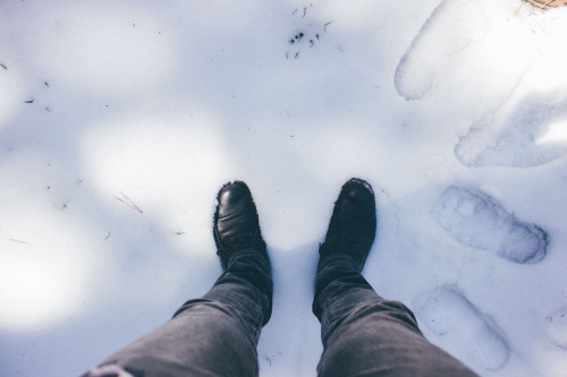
The distance between the lens and the black boot near (352,223) is 91.6 cm.
The distance from the camera to the footprint in snow near (488,225) is 87.6 cm.
The z-distance from the camera to pixel (555,178) is 87.4 cm.
The distance from the footprint in snow near (488,225) to the black boot near (352,223) is 31.9 cm.
The image puts pixel (211,120) at a depth of 91.7 cm.
Measured point to point, pixel (211,120) and pixel (290,189) are 26.3 cm apart.
